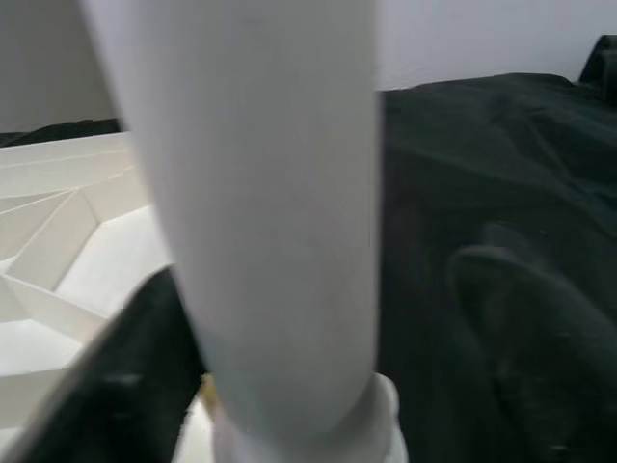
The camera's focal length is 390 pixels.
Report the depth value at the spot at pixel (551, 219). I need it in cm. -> 25 cm.
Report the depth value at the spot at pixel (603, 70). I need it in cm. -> 39 cm.
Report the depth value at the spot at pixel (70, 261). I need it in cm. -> 28 cm.
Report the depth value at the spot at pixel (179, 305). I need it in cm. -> 7 cm.
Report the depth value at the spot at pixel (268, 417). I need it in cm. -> 7 cm.
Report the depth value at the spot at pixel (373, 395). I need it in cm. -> 8 cm.
